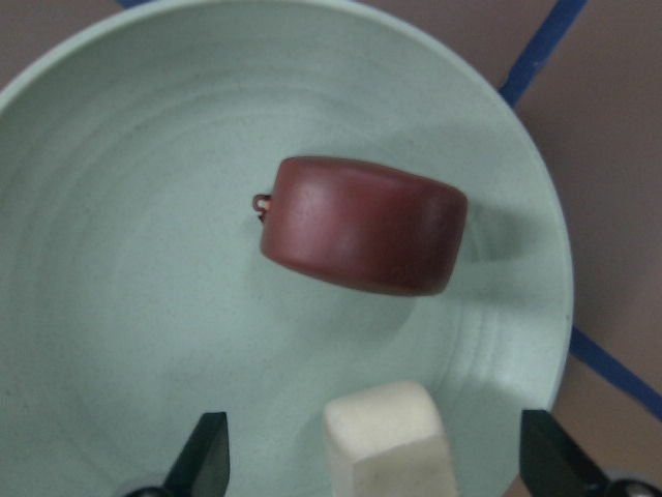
### How far does the brown bun @ [362, 225] sit to either side of the jaws?
Left: 0.5 centimeters

### How would the gripper need to translate, in its own coordinates, for its tips to touch the pale green plate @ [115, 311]?
A. left: 8.1 centimeters / up: 3.9 centimeters / back: 0.5 centimeters B. left: 8.1 centimeters / down: 3.9 centimeters / back: 0.5 centimeters C. right: 8.1 centimeters / down: 3.9 centimeters / back: 0.5 centimeters D. right: 8.1 centimeters / up: 3.9 centimeters / back: 0.5 centimeters
A

### Determine the left-right offset of the cream bun @ [391, 439] from the fingertips.
Right: 0.4 centimeters

